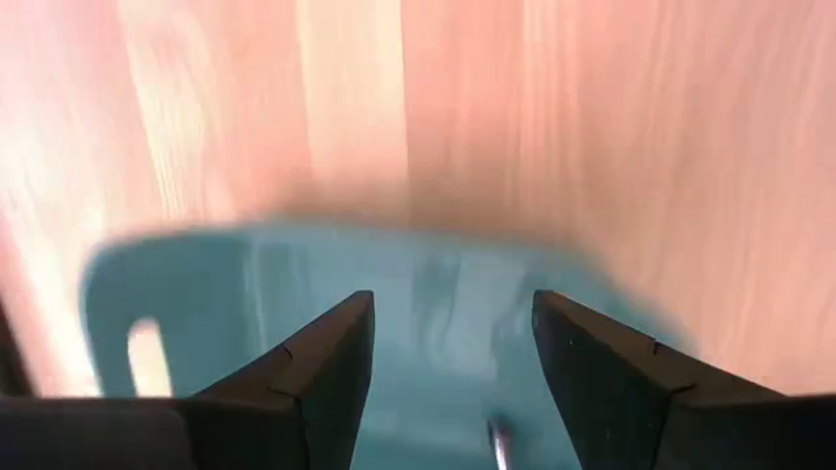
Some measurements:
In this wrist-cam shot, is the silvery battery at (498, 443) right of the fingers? yes
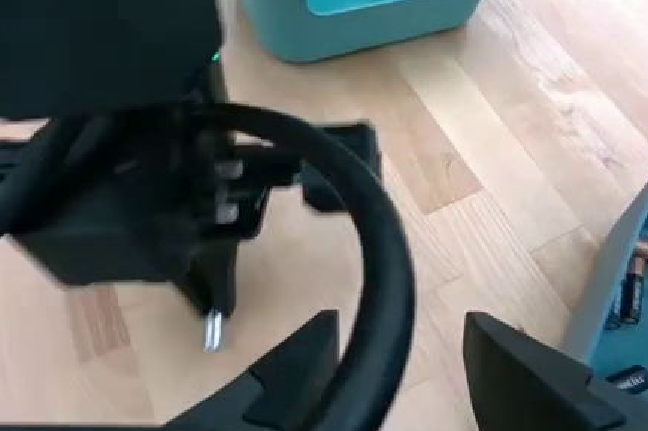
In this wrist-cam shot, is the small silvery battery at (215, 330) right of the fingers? no
